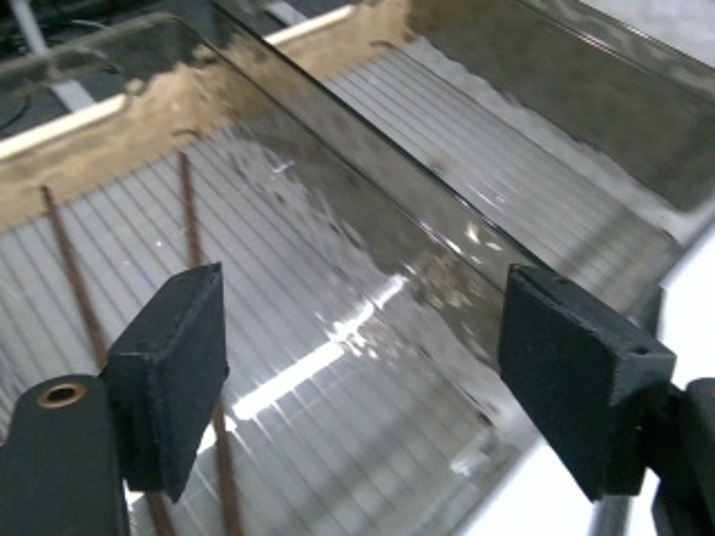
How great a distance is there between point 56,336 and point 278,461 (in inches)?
4.71

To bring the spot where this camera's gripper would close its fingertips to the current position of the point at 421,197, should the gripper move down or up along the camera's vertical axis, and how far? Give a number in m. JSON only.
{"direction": "up", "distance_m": 0.037}

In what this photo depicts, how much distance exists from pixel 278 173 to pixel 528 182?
0.16m

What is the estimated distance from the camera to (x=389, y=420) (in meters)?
0.22

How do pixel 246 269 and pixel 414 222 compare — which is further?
pixel 246 269

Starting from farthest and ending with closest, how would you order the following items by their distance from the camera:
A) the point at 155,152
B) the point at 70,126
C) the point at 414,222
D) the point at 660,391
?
the point at 155,152
the point at 70,126
the point at 414,222
the point at 660,391

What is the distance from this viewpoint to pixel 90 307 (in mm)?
227

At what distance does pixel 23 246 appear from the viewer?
240mm

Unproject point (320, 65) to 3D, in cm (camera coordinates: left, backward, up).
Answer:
(2.7, -34.6, 14.5)

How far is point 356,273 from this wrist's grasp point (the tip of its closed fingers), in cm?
13.1

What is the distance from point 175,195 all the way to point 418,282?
150 mm

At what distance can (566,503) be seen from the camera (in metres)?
0.21

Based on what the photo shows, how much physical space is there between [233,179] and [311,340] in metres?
0.11

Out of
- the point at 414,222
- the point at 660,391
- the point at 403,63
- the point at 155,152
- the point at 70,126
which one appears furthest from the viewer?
the point at 403,63

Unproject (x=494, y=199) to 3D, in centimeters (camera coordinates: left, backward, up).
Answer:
(-8.2, -29.9, 4.1)

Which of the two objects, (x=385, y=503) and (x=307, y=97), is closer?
(x=385, y=503)

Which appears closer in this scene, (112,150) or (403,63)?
(112,150)

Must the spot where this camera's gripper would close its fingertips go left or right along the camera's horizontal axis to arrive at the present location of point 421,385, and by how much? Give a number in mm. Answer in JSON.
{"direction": "right", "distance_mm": 28}

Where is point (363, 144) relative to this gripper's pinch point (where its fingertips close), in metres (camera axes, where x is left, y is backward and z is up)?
(-0.001, -0.102, 0.062)

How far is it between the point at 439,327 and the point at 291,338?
0.07 meters

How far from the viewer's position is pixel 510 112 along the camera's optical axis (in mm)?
342

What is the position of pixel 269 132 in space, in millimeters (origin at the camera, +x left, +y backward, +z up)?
(43, -233, 66)

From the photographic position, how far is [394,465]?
206 mm

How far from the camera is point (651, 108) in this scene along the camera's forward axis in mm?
281

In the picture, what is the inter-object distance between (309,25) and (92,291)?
0.23 meters

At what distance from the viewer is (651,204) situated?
0.31 meters

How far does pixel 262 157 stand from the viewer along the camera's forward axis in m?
0.25
